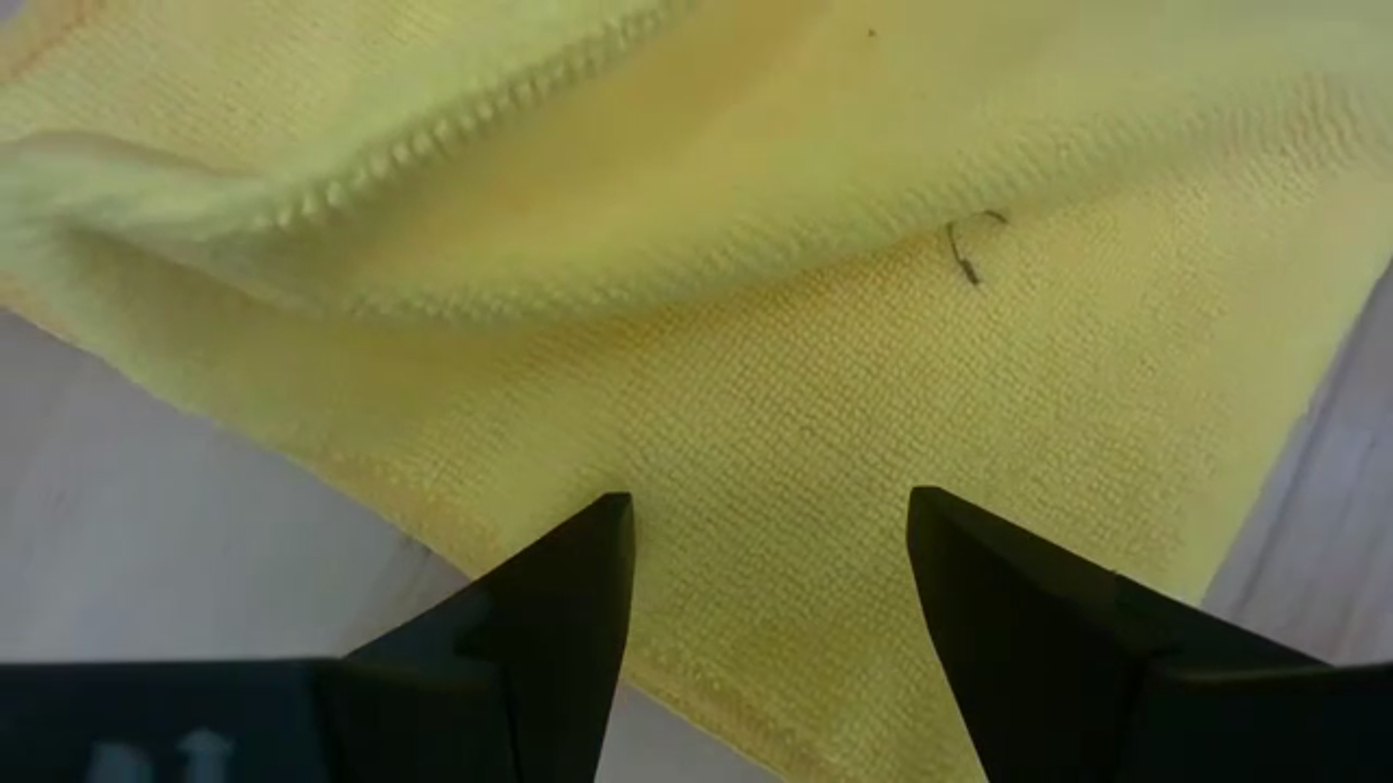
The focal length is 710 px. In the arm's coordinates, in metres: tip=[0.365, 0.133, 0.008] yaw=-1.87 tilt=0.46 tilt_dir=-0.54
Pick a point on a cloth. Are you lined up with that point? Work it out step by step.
Cloth: at (506, 242)
Spot straight below the gripper: (759, 518)
Offset right in the picture ≈ -0.041 m
Offset up in the picture ≈ 0.045 m
Picture right, in the arm's axes = (cos(yaw), sin(yaw)) = (cos(-1.87), sin(-1.87)) = (-0.295, -0.956)
Picture up, in the arm's axes = (-sin(yaw), cos(yaw)) = (0.956, -0.295)
Move = offset right × picture right + offset up × picture up = -0.041 × (-0.295, -0.956) + 0.045 × (0.956, -0.295) = (0.055, 0.026) m
Target = tip + move = (0.365, 0.133) + (0.055, 0.026) = (0.420, 0.159) m
Length of the move = √(0.055² + 0.026²) = 0.061 m
Lined up (within 0.02 m)? 0.061 ≥ 0.02, so no
